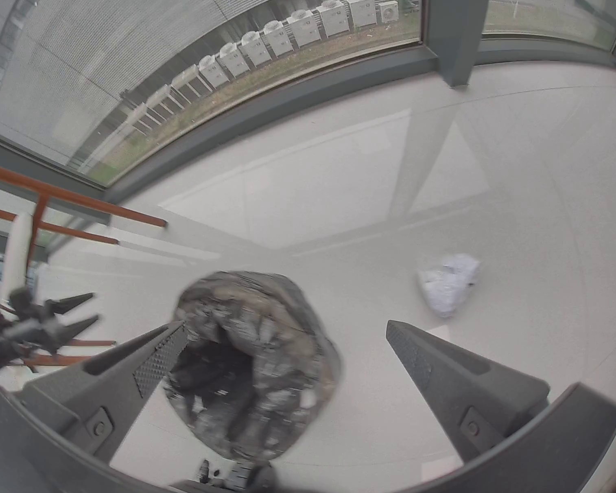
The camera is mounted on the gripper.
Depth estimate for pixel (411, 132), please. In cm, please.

about 45 centimetres

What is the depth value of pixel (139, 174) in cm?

about 65 centimetres

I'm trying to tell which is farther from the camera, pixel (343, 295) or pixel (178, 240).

pixel (178, 240)

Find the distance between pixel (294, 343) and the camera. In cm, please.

about 21 centimetres

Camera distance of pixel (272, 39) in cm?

about 38 centimetres

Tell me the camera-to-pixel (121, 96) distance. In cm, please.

about 38 centimetres

